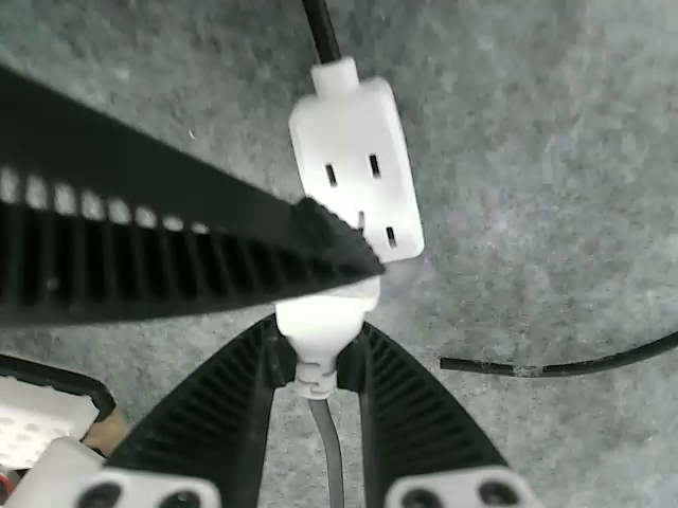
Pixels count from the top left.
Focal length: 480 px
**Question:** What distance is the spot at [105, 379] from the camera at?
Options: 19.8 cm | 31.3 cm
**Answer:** 19.8 cm

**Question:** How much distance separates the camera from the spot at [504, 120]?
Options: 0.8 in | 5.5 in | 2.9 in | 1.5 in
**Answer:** 5.5 in

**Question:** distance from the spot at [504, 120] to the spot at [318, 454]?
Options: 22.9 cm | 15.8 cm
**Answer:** 15.8 cm

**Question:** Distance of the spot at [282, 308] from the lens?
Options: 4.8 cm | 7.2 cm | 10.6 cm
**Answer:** 10.6 cm

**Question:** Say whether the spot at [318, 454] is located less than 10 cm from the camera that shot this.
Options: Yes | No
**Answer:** No

